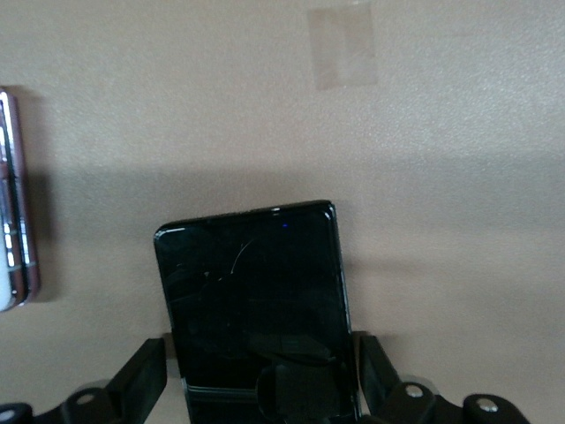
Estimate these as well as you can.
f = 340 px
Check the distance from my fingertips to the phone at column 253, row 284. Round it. 0.05 metres
